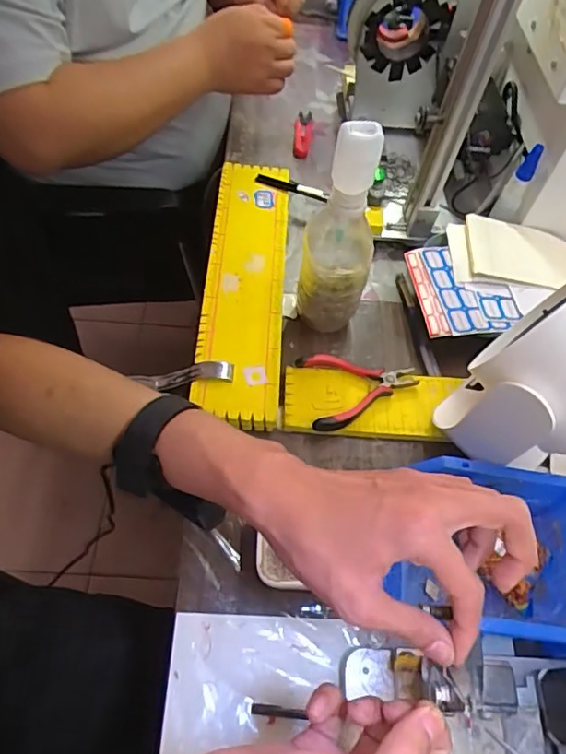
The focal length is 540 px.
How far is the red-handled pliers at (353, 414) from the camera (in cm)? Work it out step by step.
Edges: (295, 363), (419, 381)
Real size parallel to the image plane ≈ 12.1 cm
Size in pixels = √((419 − 295)² + (381 − 363)²) = 125 px
Distance from the camera = focal length × real size / size in pixels = 540 × 12.1 / 125 = 52.3 cm
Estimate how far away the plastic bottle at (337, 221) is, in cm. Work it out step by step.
Edges: (353, 121), (327, 333)
Real size parallel to the image plane ≈ 19.9 cm
Size in pixels = √((353 − 327)² + (333 − 121)²) = 214 px
Distance from the camera = focal length × real size / size in pixels = 540 × 19.9 / 214 = 50.2 cm
